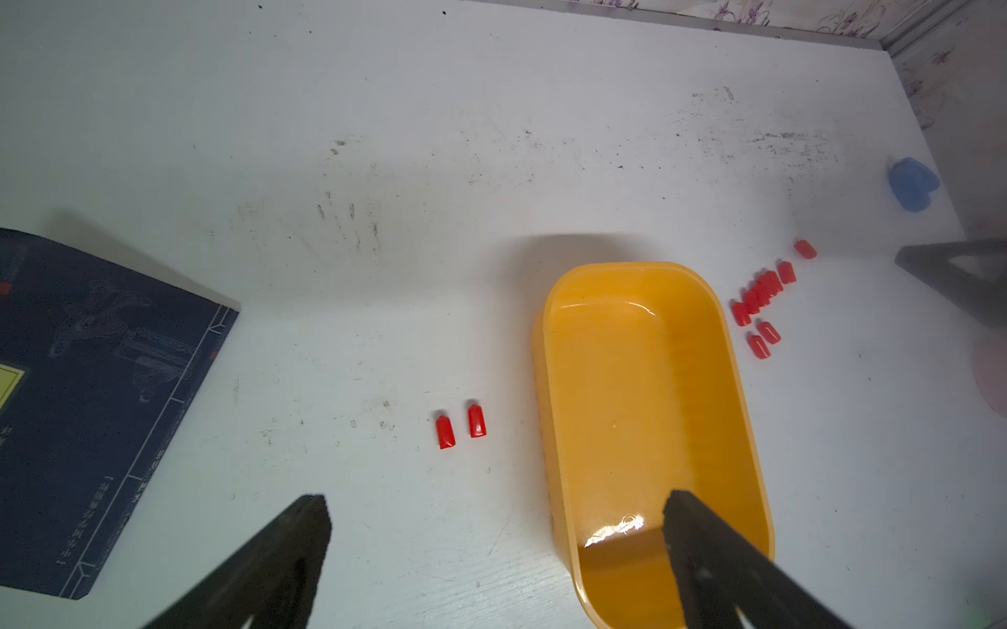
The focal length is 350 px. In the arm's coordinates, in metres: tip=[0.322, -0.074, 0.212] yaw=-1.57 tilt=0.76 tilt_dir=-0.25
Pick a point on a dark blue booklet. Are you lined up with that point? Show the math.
Dark blue booklet: at (110, 342)
Spot straight below the gripper: (441, 444)
Gap right in the image ≈ -0.228 m
Gap up in the image ≈ 0.066 m
Image right, in the arm's axes = (cos(yaw), sin(yaw)) = (cos(-1.57), sin(-1.57)) = (0.001, -1.000)
Image up, in the arm's axes = (-sin(yaw), cos(yaw)) = (1.000, 0.001)
Move = gap right · image right + gap up · image up = -0.228 · (0.001, -1.000) + 0.066 · (1.000, 0.001) = (0.066, 0.228) m
New position = tip + move = (0.322, -0.074) + (0.066, 0.228) = (0.388, 0.154) m
Length of the move = √(0.066² + 0.228²) = 0.237 m
Lined up (within 0.02 m)? 0.237 ≥ 0.02, so no
